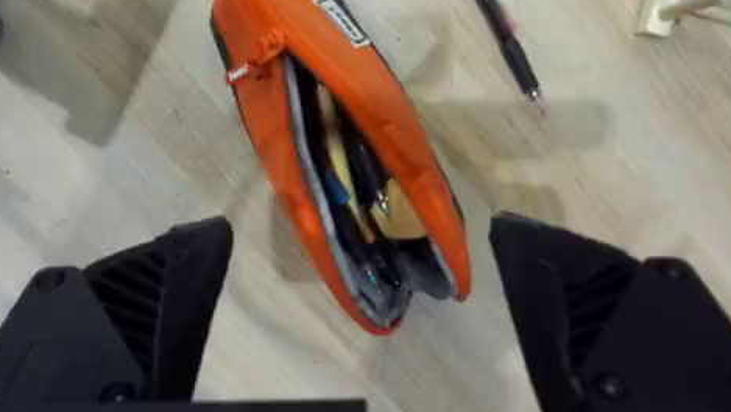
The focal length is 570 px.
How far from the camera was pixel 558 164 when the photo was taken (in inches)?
14.82

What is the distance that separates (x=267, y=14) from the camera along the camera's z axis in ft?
0.873

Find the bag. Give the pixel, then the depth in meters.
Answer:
(337, 138), 0.333 meters

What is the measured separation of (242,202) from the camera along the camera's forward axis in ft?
1.244

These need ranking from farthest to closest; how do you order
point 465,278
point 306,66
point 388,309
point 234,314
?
point 234,314 > point 388,309 > point 465,278 > point 306,66

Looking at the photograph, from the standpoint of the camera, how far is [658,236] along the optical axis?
384mm

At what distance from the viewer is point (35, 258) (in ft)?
1.262

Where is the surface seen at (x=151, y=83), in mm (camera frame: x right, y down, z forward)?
(-139, -80, 366)

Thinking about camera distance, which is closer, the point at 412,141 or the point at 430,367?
the point at 412,141

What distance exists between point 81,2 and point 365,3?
0.593 feet

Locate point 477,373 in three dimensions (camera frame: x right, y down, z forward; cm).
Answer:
(7.8, 11.6, 40.0)

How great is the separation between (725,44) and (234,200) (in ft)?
1.092

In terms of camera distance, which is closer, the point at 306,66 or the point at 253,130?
the point at 306,66

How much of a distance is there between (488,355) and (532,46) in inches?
8.23

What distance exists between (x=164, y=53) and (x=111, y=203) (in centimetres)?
10.6

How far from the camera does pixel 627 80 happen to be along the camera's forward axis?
0.368 m

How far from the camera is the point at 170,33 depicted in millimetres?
361

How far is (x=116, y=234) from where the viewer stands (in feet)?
1.255

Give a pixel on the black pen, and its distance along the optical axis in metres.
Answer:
[490, 5], 0.353 metres
